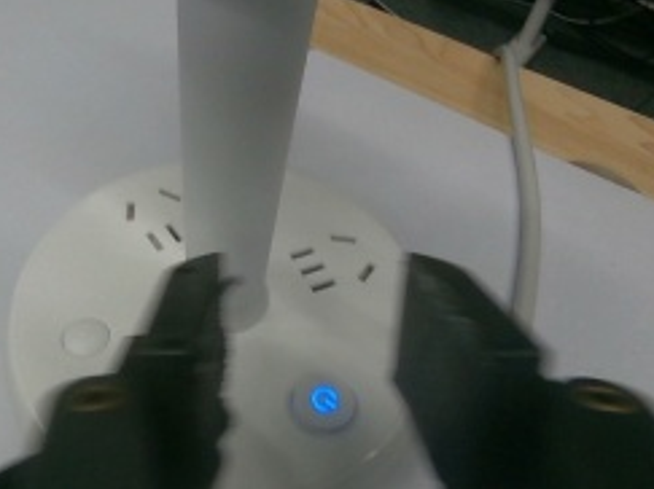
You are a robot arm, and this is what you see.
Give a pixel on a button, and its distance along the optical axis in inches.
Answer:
(x=318, y=404), 5.6 inches
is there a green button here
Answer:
no
